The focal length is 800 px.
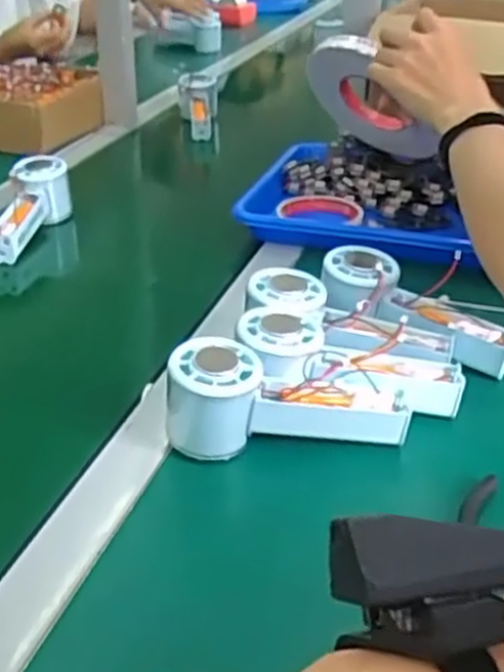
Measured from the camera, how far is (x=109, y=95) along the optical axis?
112.2 centimetres

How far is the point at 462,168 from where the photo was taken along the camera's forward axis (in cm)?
58.3

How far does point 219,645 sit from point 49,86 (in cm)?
82.3

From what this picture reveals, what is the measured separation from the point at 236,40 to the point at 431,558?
64.54 inches

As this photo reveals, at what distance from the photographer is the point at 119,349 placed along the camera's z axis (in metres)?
1.749

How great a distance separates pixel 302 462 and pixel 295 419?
0.031 m

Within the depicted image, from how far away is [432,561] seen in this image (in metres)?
0.260

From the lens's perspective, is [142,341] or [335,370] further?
[142,341]

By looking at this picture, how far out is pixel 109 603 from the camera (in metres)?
0.444

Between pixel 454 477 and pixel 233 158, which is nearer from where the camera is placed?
pixel 454 477

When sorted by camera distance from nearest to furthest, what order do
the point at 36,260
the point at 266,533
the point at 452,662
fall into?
1. the point at 452,662
2. the point at 266,533
3. the point at 36,260

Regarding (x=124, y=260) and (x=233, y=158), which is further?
(x=233, y=158)

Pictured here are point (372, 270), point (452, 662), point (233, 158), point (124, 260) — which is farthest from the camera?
point (233, 158)

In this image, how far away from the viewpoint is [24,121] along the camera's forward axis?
3.248 feet

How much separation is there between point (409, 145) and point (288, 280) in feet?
1.041

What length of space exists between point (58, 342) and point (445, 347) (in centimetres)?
125.4

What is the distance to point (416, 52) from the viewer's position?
639mm

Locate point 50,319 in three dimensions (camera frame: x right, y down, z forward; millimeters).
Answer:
(-427, -36, 1672)

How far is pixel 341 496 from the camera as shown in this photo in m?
0.514

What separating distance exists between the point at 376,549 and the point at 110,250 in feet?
4.669

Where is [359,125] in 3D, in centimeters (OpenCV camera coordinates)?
(11.5, -22.6, 85.2)

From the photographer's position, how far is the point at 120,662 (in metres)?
0.430

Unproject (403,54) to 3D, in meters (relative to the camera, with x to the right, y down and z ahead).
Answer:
(0.124, -0.231, 0.649)
